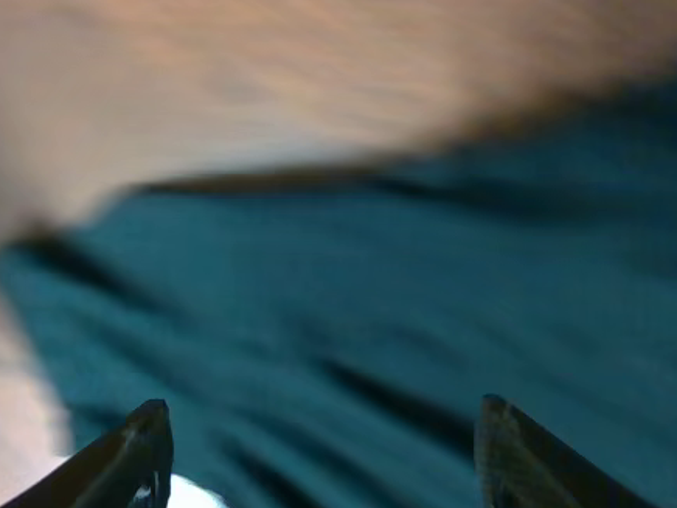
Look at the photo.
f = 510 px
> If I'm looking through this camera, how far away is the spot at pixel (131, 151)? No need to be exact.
Approximately 9 inches
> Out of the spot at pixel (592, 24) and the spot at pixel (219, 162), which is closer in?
The spot at pixel (592, 24)
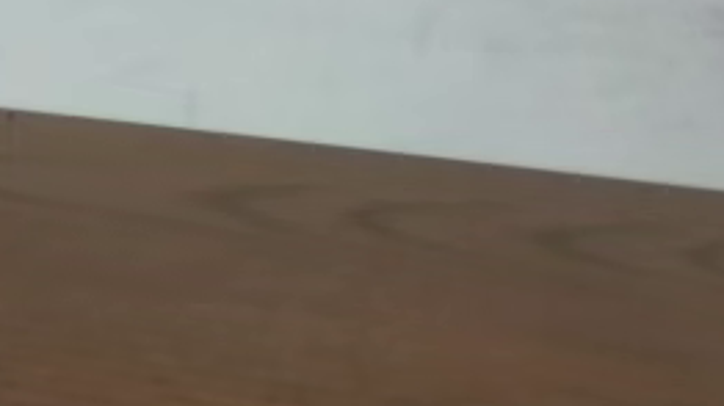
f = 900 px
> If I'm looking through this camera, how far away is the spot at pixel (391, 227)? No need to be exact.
Approximately 21 inches
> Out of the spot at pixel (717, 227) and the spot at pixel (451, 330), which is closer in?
The spot at pixel (451, 330)
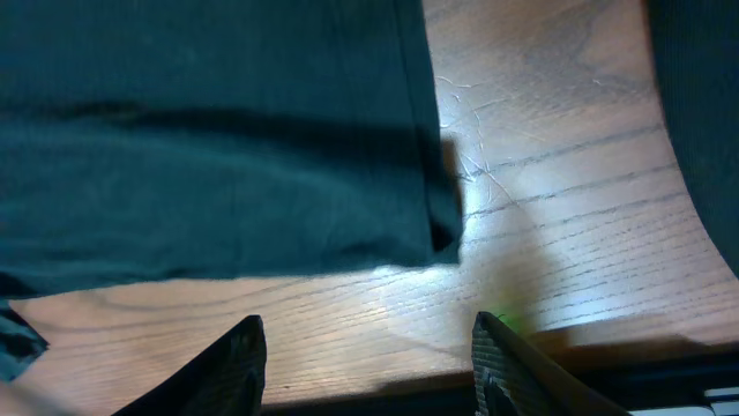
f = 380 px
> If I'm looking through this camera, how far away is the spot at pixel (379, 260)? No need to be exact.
Approximately 8 inches
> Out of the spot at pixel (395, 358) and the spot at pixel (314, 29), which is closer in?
The spot at pixel (314, 29)
